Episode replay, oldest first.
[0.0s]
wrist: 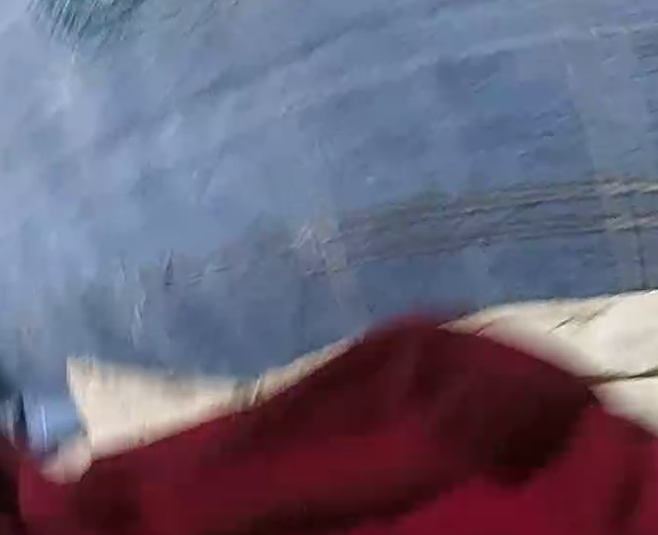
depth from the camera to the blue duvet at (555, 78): Somewhere near 23.1 centimetres.
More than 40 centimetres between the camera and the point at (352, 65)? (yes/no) No.
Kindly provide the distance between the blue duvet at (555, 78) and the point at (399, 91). The distance is about 7.1 centimetres.
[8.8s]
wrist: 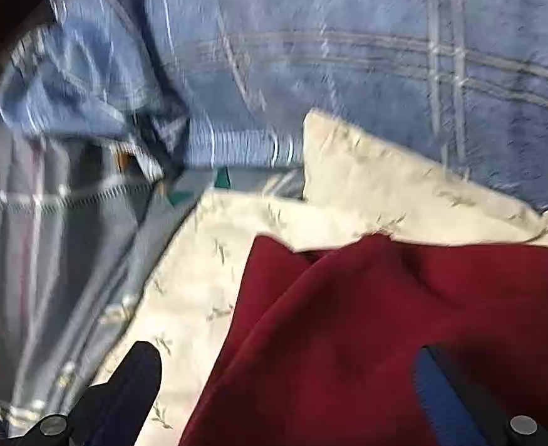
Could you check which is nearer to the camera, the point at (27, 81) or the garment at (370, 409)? Looks like the garment at (370, 409).
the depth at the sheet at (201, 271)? Its depth is about 23.4 centimetres.
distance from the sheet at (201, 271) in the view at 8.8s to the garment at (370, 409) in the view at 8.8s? My estimate is 13.8 centimetres.
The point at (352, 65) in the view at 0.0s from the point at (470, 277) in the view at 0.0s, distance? Straight line: 11.5 centimetres.
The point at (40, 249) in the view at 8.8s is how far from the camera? Roughly 29.5 centimetres from the viewpoint.
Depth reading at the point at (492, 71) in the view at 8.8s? 14.6 centimetres, roughly.
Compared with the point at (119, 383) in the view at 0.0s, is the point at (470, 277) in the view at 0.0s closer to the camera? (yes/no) Yes.
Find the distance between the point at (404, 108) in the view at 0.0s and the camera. About 26.7 centimetres.
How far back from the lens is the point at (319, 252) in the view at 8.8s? It's about 20.7 centimetres away.
